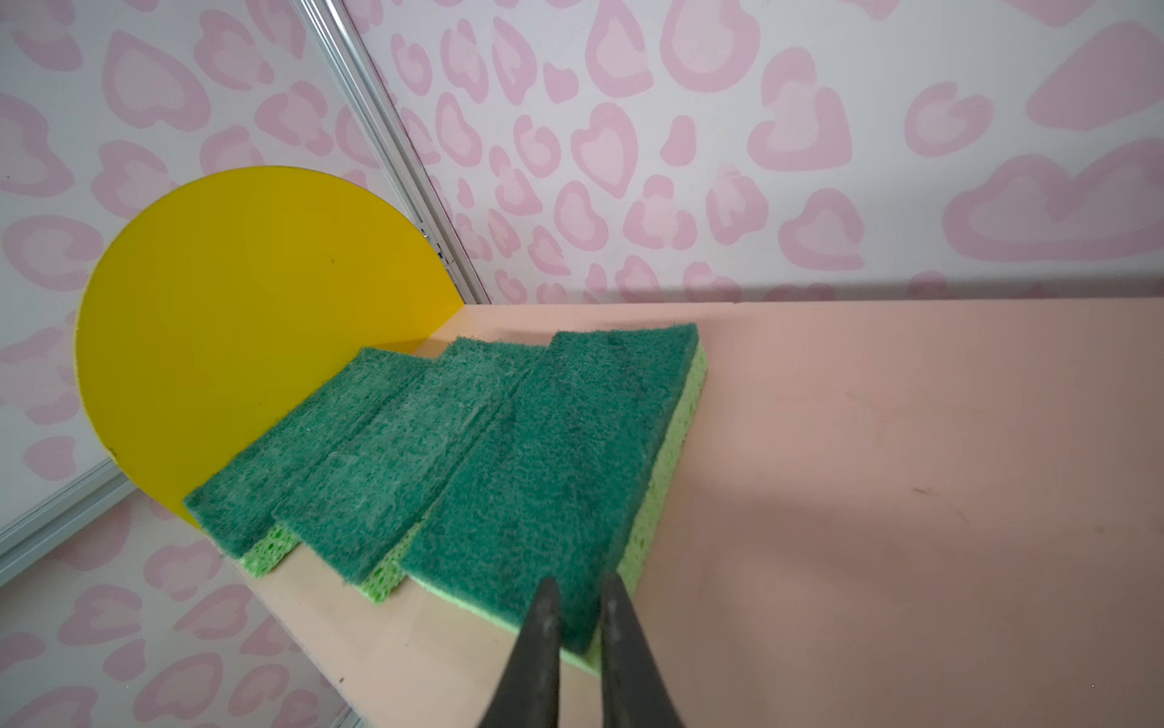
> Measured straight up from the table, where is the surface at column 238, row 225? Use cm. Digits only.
11.0
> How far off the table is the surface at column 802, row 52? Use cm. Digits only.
6.6
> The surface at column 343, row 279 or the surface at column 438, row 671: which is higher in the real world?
surface at column 343, row 279
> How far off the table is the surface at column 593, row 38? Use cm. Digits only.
11.8
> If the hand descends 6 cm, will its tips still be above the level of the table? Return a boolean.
False
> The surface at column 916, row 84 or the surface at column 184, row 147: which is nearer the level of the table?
surface at column 916, row 84
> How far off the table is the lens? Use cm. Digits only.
11.7
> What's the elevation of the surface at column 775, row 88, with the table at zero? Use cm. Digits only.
5.1
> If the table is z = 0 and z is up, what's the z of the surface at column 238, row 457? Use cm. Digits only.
2.4
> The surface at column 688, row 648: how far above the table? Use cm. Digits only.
0.0
